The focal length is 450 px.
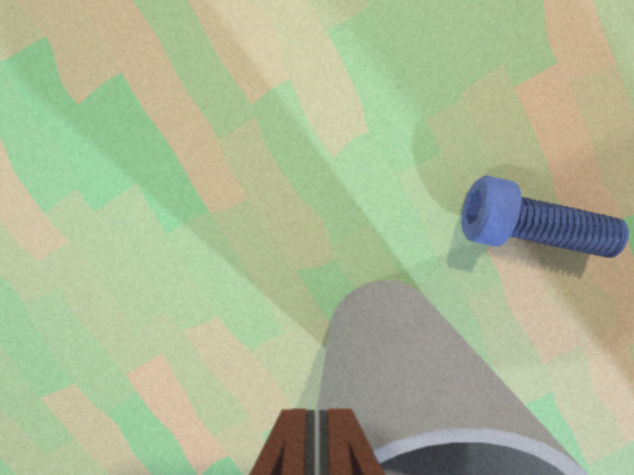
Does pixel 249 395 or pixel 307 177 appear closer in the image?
pixel 307 177

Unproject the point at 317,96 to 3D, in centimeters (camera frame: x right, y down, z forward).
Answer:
(0.0, -5.3, 16.8)

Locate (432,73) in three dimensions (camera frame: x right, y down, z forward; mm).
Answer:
(42, -61, 165)

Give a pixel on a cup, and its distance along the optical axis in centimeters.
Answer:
(444, 402), 9.2 centimeters

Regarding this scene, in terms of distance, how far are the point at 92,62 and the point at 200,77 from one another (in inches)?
1.54

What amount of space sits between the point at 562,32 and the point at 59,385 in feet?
0.81

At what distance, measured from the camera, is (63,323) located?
0.19 metres

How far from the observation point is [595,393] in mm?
200

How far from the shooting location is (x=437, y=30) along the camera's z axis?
0.16 meters

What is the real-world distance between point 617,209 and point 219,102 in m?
0.16

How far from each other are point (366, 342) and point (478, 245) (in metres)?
0.08

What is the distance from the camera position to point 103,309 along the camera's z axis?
190 millimetres

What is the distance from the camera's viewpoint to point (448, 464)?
146mm

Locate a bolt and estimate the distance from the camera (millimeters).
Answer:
[537, 221], 159 millimeters

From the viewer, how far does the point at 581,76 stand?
165 mm

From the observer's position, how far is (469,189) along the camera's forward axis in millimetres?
173

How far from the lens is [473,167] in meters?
0.17

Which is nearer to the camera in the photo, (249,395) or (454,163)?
(454,163)
